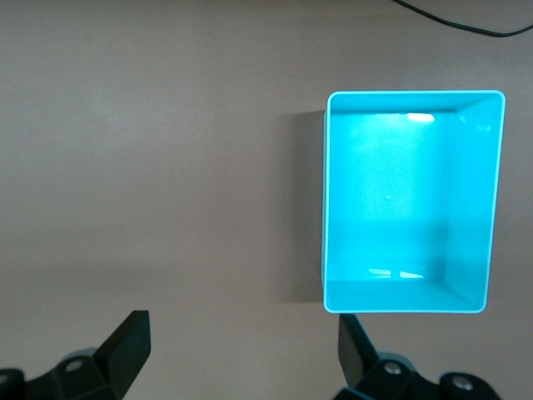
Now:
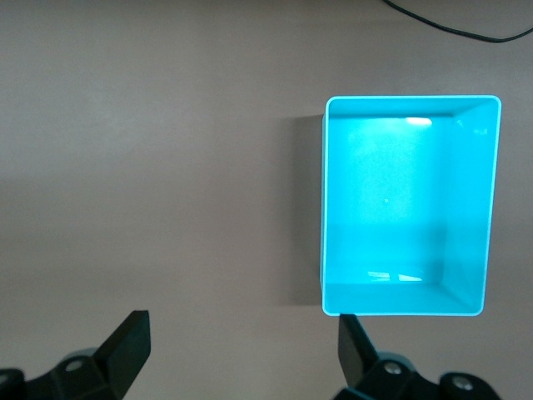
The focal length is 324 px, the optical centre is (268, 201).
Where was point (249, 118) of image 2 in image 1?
[250, 114]
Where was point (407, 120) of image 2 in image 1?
[410, 116]
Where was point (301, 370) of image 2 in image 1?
[302, 367]
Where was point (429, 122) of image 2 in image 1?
[431, 118]
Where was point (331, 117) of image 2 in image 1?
[333, 113]
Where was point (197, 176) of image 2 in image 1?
[198, 172]
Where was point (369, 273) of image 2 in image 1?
[370, 271]
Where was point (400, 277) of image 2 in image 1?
[401, 274]
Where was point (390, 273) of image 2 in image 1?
[391, 271]
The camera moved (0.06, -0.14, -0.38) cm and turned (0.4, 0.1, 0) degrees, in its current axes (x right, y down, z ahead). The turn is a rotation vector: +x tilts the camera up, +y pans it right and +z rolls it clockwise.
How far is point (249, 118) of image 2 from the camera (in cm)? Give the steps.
Match in image 1: (250, 114)
Lens distortion: small
Without the rotation = (250, 114) rotated by (-0.4, -0.1, 0) degrees = (249, 116)
Parallax in y = 116 − 118 = -2 px, too small to triangulate
Depth ≈ 54.7 cm
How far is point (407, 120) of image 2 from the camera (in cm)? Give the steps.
Match in image 1: (410, 116)
Lens distortion: small
Without the rotation = (410, 116) rotated by (-0.4, -0.1, 0) degrees = (409, 118)
Parallax in x = 409 − 407 = 2 px, too small to triangulate
Depth ≈ 54.1 cm
